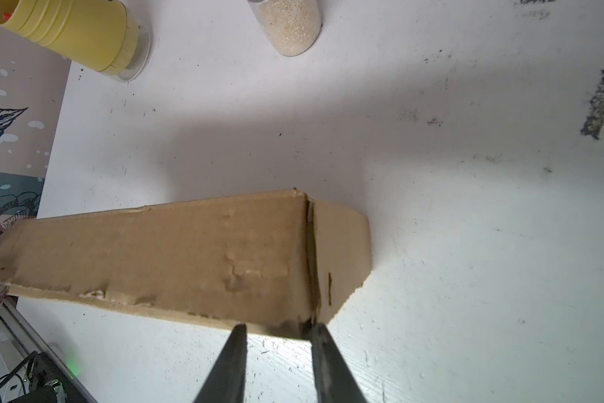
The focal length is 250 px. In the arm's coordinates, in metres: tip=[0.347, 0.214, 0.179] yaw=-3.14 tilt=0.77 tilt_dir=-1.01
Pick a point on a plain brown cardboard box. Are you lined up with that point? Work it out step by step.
Plain brown cardboard box: pixel (262, 259)
Where the gripper would land if lowered straight down: (356, 275)
Gap right in the picture ≈ -0.001 m
Gap up in the picture ≈ 0.027 m
Picture right, in the arm's axes = (cos(yaw), sin(yaw)) = (cos(-3.14), sin(-3.14)) = (-1.000, -0.002)
Picture up, in the arm's axes = (-sin(yaw), cos(yaw)) = (0.002, -1.000)
Move = gap right × picture right + gap up × picture up = -0.001 × (-1.000, -0.002) + 0.027 × (0.002, -1.000) = (0.001, -0.027) m
New position = tip + move = (0.347, 0.214) + (0.001, -0.027) = (0.348, 0.187) m
Distance to move = √(0.001² + (-0.027)²) = 0.027 m
Lined up (within 0.02 m)? 0.027 ≥ 0.02, so no
